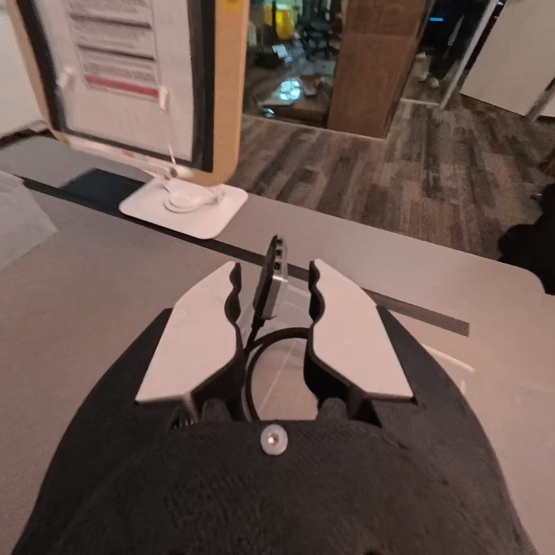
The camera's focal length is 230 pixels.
Give me the range from the camera to pixel <75, 348>. [cm] Around 30.6 centimeters.
Need depth of pixel <396, 475> from the camera. [cm] 4.5 centimeters or so.
Check whether the distance from the camera to pixel <364, 323> exceeds 20 centimeters. (Y/N) N.
How far off is pixel <207, 392> from whoever took this picture? [cm] It's about 6.6 centimeters away.
What depth does the camera see pixel <141, 225> at? [cm] About 44.8 centimeters.
In this picture, how far from the camera is pixel <270, 299>? [cm] Somewhere near 12.3 centimeters.
